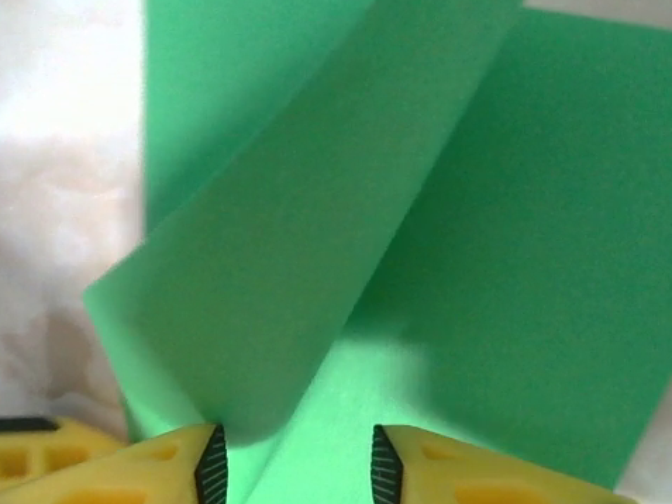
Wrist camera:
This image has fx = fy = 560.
Question: Work out how far the point at 661,408 is from the camera's viewpoint.
Answer: 3.4in

Question: What's the spatial distance between the point at 416,83 and the point at 623,283?
Answer: 1.6in

Question: Any idea how far the point at 548,484 is from the point at 437,493?
Answer: 0.6in

Question: Say the depth of the point at 623,283.
Answer: 3.2in

